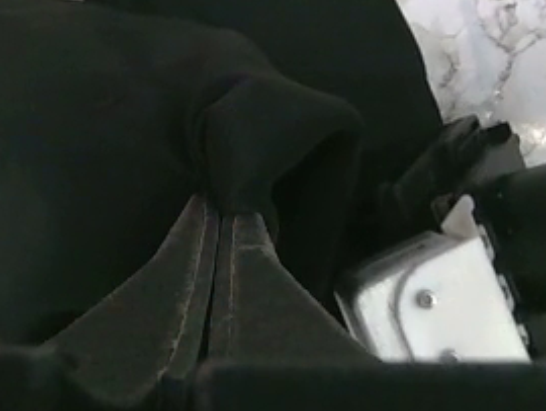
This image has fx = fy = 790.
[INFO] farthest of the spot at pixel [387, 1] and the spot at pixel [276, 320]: The spot at pixel [387, 1].
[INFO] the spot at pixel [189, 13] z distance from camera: 0.377 m.
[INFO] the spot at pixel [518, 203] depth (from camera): 0.295 m.
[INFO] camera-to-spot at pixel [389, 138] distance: 0.409 m.
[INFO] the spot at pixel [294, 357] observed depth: 0.079 m.
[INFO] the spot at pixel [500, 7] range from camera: 0.427 m.
